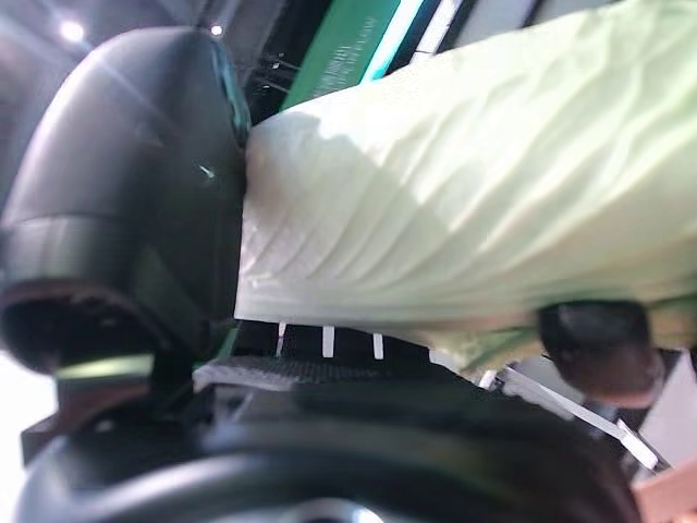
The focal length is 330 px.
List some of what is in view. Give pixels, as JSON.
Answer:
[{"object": "cabbage", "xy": [479, 206]}]

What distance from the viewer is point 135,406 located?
0.167ft
